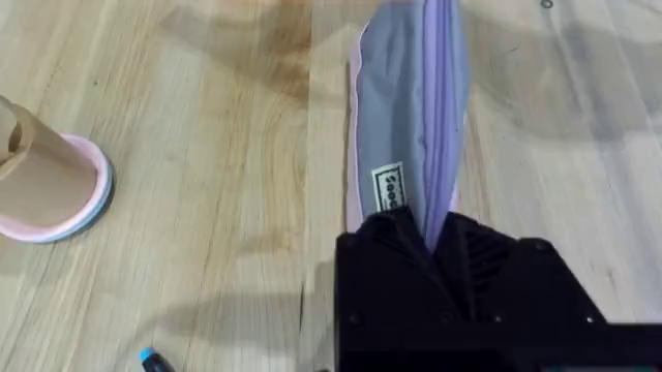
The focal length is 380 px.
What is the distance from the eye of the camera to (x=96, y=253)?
0.842 ft

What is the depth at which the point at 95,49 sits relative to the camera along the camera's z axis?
0.328 metres

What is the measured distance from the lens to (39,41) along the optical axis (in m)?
0.330

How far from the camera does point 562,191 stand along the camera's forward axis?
0.282 metres

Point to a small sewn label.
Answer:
[392, 191]

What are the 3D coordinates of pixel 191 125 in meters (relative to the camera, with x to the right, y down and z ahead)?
(-0.108, -0.051, 0.298)

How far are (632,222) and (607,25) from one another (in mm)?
199

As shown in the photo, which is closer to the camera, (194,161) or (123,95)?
(194,161)

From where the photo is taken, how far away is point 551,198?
0.280 meters

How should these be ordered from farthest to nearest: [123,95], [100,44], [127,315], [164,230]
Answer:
[100,44]
[123,95]
[164,230]
[127,315]

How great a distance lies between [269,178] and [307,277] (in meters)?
0.079

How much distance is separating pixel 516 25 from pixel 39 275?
0.434 meters

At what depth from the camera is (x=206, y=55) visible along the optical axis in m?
0.327

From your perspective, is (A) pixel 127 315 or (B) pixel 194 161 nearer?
(A) pixel 127 315

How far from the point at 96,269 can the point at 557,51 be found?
16.18 inches

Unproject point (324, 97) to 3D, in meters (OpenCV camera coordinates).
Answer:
(-0.003, -0.076, 0.312)

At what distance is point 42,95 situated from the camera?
308 millimetres

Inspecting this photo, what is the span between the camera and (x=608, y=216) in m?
0.275
